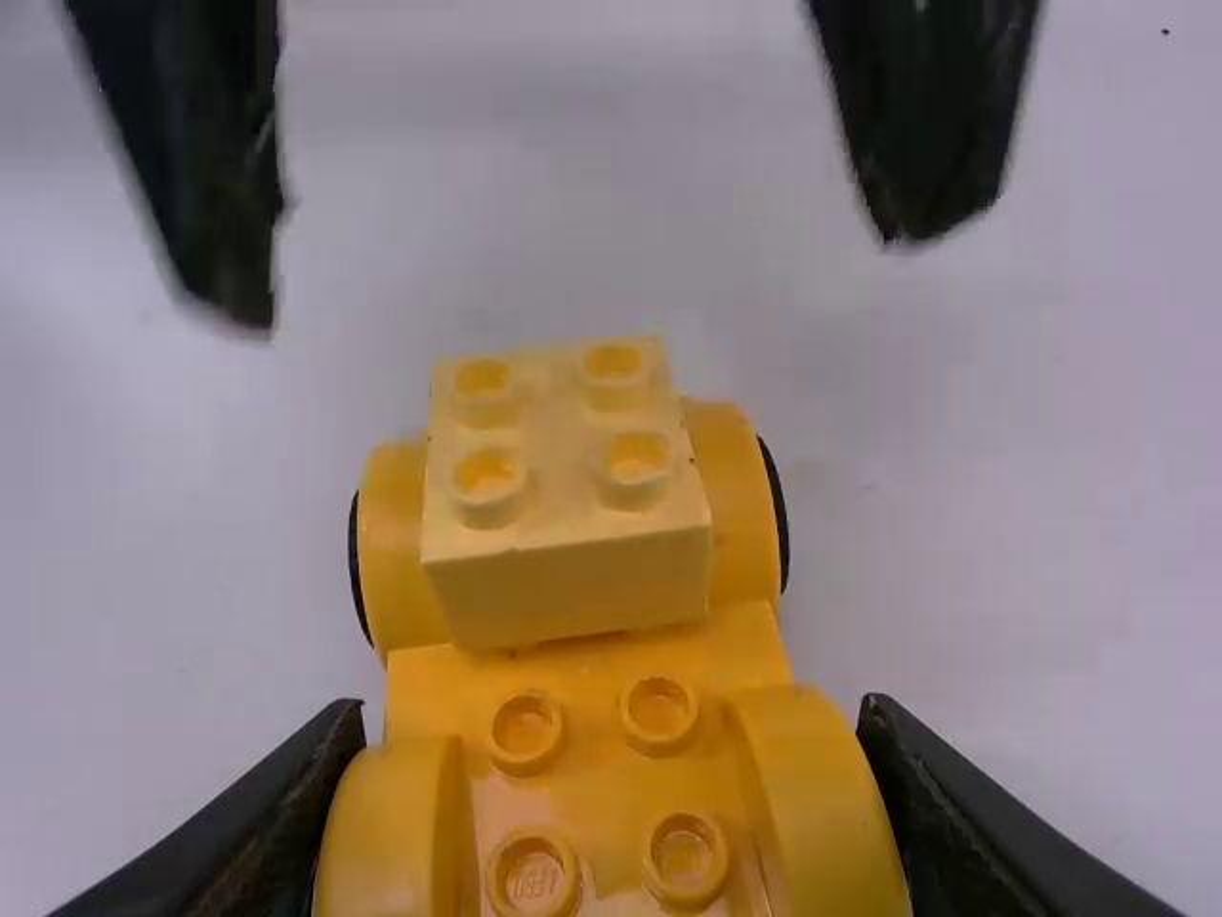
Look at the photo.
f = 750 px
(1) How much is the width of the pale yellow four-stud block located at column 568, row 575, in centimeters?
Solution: Just about 3.2 centimeters.
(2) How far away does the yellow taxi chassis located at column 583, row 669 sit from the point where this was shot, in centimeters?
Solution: That's 9.3 centimeters.
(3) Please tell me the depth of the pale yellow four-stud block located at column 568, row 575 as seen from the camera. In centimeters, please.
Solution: Roughly 8.5 centimeters from the viewpoint.
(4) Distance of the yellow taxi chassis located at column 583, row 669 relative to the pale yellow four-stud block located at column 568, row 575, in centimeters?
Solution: Estimated: 1.5 centimeters.
